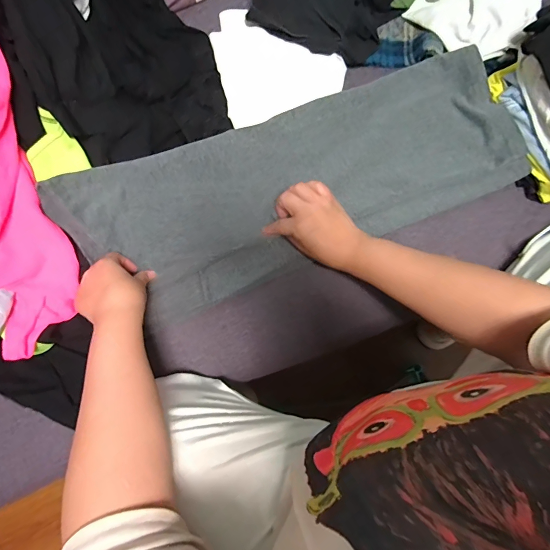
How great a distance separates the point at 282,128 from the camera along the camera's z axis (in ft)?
1.826

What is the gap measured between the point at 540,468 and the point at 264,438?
0.276 m

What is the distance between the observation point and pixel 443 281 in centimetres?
41.9

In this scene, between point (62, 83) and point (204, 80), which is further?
point (204, 80)

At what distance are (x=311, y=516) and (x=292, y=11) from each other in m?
0.660

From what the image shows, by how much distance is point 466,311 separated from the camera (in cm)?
40.4

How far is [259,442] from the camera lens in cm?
42.6

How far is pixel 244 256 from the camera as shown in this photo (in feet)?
1.865

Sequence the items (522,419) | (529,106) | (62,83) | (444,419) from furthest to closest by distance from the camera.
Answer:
(529,106) > (62,83) > (444,419) > (522,419)

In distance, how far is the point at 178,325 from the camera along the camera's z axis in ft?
1.743

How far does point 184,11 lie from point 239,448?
674mm

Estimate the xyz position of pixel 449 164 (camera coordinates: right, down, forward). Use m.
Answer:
(0.279, -0.179, 0.600)

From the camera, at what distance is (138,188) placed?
52.1 centimetres

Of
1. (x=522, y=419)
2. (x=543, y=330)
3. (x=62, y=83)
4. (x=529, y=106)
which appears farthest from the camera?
(x=529, y=106)

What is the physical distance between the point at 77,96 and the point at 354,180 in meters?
0.425

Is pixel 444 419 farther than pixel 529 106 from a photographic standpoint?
No

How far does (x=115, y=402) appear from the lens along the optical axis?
0.326 meters

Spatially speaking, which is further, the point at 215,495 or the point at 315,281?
the point at 315,281

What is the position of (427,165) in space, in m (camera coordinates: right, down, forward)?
(0.248, -0.180, 0.606)

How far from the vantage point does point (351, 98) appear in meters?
0.588

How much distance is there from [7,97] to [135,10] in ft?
0.758

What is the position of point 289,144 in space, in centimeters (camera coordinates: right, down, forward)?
(2.1, -20.5, 56.4)

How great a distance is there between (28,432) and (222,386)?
0.285 metres
